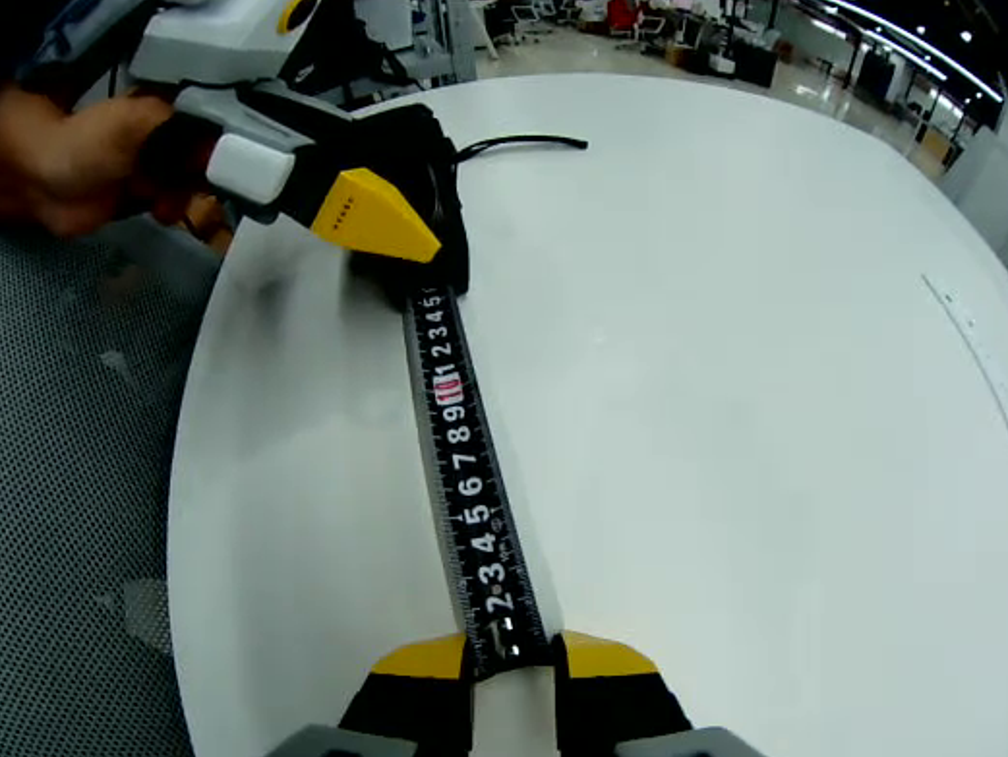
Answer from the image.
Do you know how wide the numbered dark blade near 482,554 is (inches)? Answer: ~0.9 inches
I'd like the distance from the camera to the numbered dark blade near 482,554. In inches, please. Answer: ~4.8 inches
